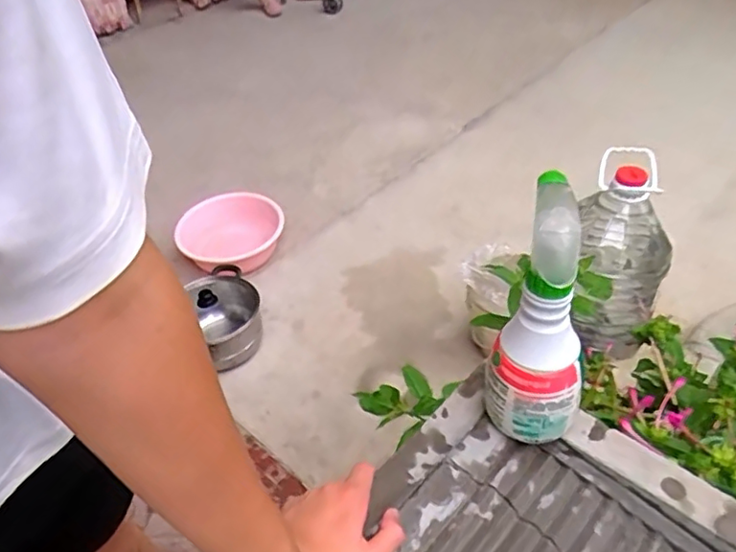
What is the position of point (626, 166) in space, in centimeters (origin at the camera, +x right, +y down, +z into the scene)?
(60.5, -25.7, 142.2)

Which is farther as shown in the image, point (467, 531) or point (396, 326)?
point (396, 326)

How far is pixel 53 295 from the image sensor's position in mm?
251

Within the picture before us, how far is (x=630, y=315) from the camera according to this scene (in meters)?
1.508

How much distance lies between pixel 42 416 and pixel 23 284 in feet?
1.170

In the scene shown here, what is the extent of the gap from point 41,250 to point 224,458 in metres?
0.160

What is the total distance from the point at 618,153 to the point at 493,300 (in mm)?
461

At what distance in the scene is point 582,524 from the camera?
48.8 centimetres

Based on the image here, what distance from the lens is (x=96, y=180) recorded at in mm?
260

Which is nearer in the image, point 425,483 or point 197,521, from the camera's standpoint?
point 197,521

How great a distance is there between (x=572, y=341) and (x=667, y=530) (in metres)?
0.165

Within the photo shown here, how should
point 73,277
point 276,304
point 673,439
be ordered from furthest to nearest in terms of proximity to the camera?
point 276,304 > point 673,439 > point 73,277

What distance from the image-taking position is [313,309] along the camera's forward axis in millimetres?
1879

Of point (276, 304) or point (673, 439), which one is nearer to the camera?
point (673, 439)

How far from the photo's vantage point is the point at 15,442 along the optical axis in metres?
0.534

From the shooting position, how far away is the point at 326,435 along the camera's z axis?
157.8cm

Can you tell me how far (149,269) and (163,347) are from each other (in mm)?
38

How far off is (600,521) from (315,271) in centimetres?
159.6

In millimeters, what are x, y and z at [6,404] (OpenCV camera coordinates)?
(-307, 109, 516)

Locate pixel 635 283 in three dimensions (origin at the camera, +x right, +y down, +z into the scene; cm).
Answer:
(66.1, 1.8, 150.0)

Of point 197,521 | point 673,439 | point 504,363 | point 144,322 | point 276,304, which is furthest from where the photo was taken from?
point 276,304

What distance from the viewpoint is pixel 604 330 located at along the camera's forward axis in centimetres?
155.1

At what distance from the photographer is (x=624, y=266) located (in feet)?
4.712
